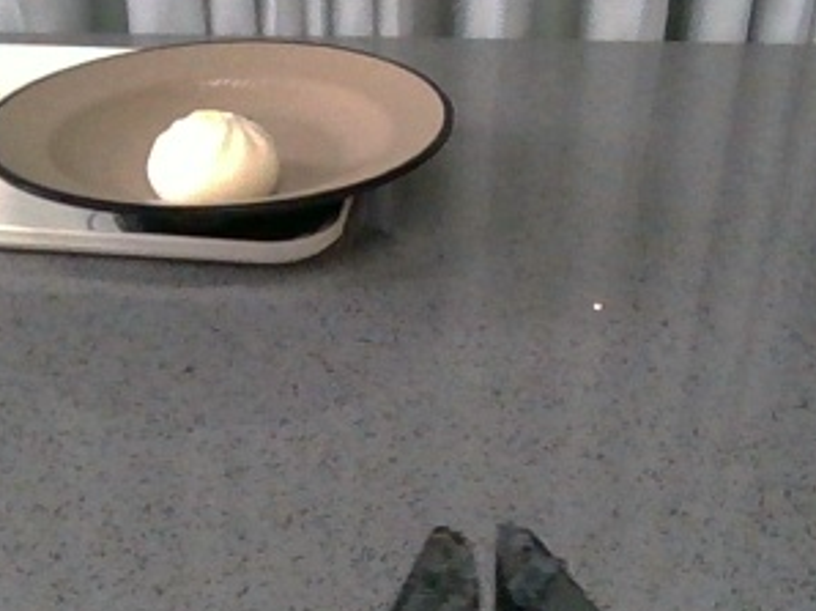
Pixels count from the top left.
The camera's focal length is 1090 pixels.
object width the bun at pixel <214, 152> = 0.056 meters
